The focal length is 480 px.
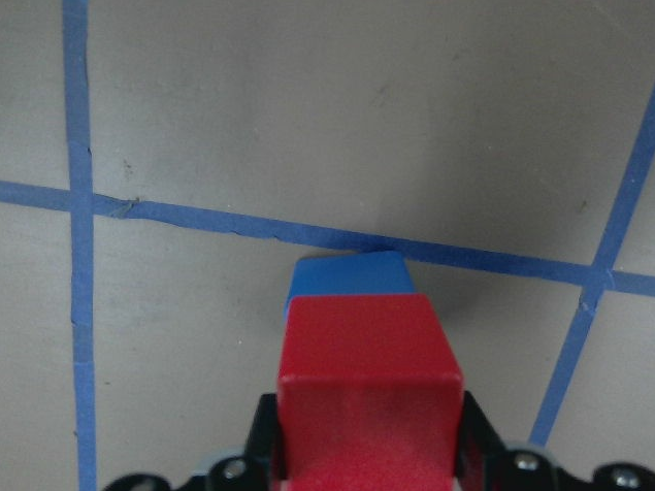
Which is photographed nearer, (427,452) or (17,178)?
(427,452)

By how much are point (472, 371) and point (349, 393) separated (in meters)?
0.131

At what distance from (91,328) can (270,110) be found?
5.44 inches

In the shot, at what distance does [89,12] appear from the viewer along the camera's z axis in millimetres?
188

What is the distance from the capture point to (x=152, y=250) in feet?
0.723

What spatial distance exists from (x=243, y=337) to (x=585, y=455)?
0.631ft

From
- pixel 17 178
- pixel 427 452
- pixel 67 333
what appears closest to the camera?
pixel 427 452

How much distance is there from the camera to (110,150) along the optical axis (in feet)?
0.675

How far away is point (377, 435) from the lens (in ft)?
0.435

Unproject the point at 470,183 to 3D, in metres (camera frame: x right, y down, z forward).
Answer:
(0.062, -0.027, 0.207)

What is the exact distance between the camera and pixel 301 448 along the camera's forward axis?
133 millimetres

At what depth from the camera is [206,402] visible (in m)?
0.248

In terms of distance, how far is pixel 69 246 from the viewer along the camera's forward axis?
221 mm

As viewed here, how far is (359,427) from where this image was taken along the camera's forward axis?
0.132 m

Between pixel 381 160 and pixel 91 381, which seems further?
pixel 91 381

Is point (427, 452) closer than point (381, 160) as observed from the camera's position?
Yes

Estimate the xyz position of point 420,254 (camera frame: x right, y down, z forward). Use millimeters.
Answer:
(42, 4, 218)

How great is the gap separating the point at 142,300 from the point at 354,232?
0.106 m

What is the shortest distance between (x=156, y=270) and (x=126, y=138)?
61 mm

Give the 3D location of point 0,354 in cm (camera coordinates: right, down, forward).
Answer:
(-16.5, 5.5, 24.1)

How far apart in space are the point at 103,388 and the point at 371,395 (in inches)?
6.94

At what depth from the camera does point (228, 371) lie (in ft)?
0.793

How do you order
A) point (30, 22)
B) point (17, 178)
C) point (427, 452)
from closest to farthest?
point (427, 452), point (30, 22), point (17, 178)
